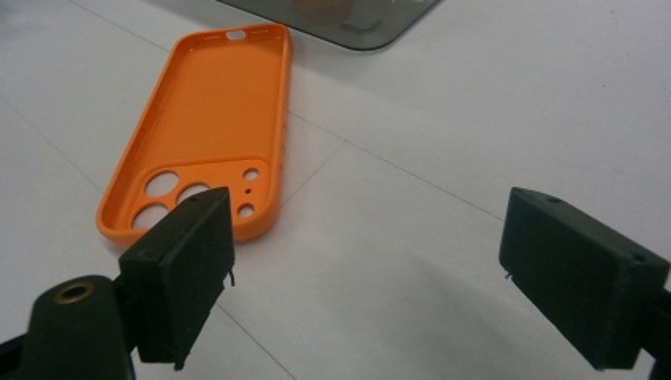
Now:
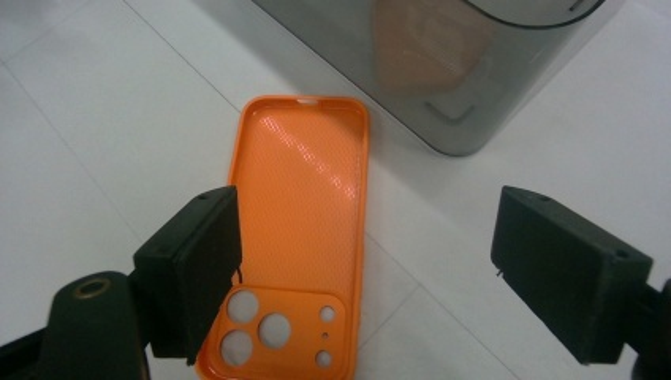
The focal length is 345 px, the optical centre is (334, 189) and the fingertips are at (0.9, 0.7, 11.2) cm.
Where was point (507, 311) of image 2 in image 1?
[436, 147]
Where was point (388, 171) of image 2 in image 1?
[309, 70]
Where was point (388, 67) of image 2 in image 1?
out of view
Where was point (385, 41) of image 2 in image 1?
out of view
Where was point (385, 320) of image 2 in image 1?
[313, 173]
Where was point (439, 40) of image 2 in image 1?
out of view
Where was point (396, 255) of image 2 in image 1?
[321, 124]
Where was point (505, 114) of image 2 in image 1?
out of view
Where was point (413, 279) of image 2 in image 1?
[339, 138]
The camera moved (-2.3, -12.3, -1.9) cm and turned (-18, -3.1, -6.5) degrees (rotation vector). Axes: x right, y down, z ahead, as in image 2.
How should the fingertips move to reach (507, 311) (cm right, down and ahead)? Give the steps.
Match in image 1: (436, 147)
Lens distortion: small
Without the rotation = (436, 147) rotated by (18, 3.1, 6.5) degrees = (478, 42)
Disparity in y = 42 − 311 = -269 px
Pixels from centre = 42 − 189 = -147 px
Depth = (focal length × move down − pixels from centre × move ahead) ÷ disparity = (345 × (-12.3) − (-147) × (-1.9)) ÷ (-269) = (-4243.5 − 279.3) ÷ (-269) = -4522.8 ÷ (-269) = 16.8 cm
Right of the camera = (x − centre x) × depth ÷ focal length = (507 − 334) × 16.8 ÷ 345 = 8.4 cm
Down from the camera = (y − centre y) × depth ÷ focal length = (311 − 189) × 16.8 ÷ 345 = 5.9 cm
Offset = (right, down, depth) − fingertips = (8.4, 5.9, 16.8) − (0.9, 0.7, 11.2) = (7.5, 5.2, 5.6) cm
Between the fingers? no
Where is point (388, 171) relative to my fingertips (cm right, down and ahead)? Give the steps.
Match in image 1: (309, 70)
Lens distortion: small
Without the rotation = (309, 70) rotated by (18, 3.1, 6.5) degrees = (348, -72)
Disparity in y = -72 − 171 = -243 px
Pixels from centre = -72 − 189 = -261 px
Depth = (focal length × move down − pixels from centre × move ahead) ÷ disparity = (345 × (-12.3) − (-261) × (-1.9)) ÷ (-243) = (-4243.5 − 495.9) ÷ (-243) = -4739.4 ÷ (-243) = 19.5 cm
Right of the camera = (x − centre x) × depth ÷ focal length = (388 − 334) × 19.5 ÷ 345 = 3.1 cm
Down from the camera = (y − centre y) × depth ÷ focal length = (171 − 189) × 19.5 ÷ 345 = -1.0 cm
Offset = (right, down, depth) − fingertips = (3.1, -1.0, 19.5) − (0.9, 0.7, 11.2) = (2.2, -1.7, 8.3) cm
Between the fingers? no
